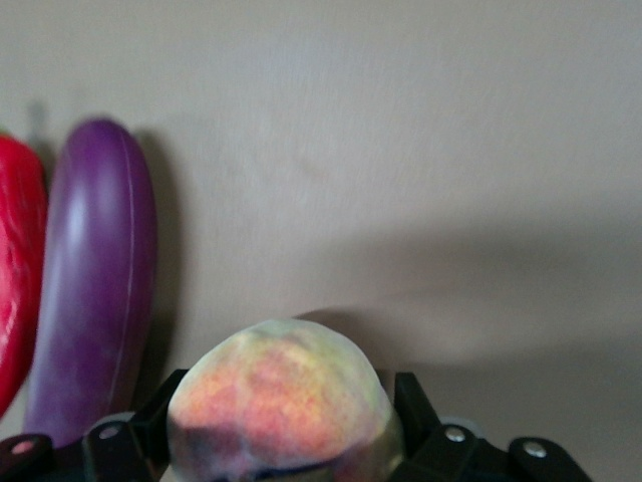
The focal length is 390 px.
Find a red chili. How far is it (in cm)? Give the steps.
Pixel: (16, 281)
Endpoints: (24, 145), (24, 381)
Size in the image = 381 - 145 = 236 px
True size ~ 11.1 cm
Depth = focal length * true size / size in the image = 390 * 11.1 / 236 = 18.3 cm
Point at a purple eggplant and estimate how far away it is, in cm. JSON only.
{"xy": [96, 291], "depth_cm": 14.7}
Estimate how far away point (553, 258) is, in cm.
14.4
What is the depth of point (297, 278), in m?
0.165
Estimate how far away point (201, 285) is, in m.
0.175
